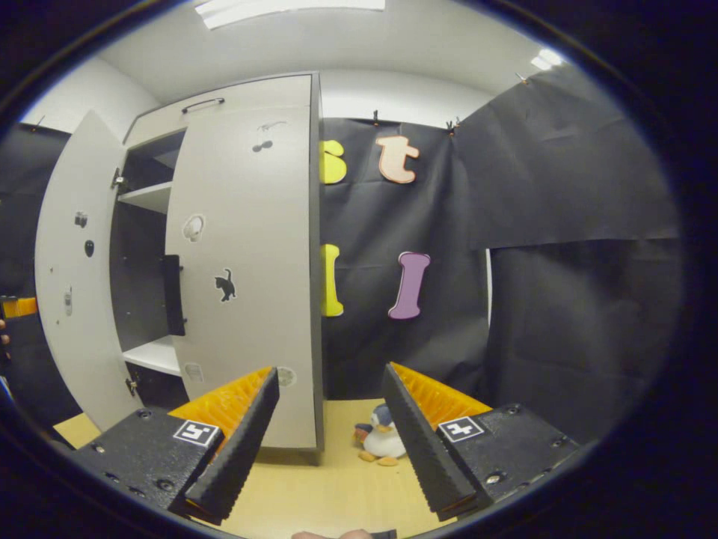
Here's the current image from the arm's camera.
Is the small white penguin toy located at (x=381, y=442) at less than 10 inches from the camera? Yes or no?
No
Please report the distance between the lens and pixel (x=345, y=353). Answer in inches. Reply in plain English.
It's about 34.6 inches away.
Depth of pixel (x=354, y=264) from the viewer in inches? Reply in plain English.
I'd estimate 33.9 inches.
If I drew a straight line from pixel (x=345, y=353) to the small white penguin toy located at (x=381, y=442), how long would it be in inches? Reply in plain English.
About 17.7 inches, straight-line.
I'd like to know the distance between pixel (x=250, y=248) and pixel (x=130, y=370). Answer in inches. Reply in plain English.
It comes to 19.2 inches.
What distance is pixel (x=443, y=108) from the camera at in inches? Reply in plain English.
Roughly 37.4 inches.
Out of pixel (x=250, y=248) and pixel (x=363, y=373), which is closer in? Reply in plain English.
That's pixel (x=250, y=248).
